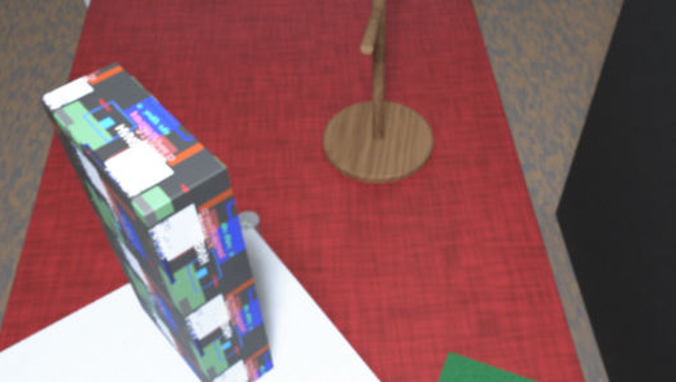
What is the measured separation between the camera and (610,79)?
130.8 centimetres

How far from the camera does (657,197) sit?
1138mm

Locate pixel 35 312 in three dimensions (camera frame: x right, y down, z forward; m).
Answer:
(-0.325, 0.132, 0.772)

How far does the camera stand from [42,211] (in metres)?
0.867

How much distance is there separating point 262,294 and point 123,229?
0.478 feet

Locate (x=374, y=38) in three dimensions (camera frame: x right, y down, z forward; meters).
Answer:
(0.036, -0.150, 0.703)

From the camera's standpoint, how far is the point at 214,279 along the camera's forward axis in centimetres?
33.5

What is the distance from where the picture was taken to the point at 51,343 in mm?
449

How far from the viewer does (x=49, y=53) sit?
215.2 cm

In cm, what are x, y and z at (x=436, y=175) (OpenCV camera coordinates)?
(12.4, -1.9, 88.2)

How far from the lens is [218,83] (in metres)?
1.012

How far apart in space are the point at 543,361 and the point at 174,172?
0.529m

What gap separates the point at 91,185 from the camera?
34.6cm

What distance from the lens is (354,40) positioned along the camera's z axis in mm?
1066

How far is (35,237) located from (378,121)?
1.407 feet
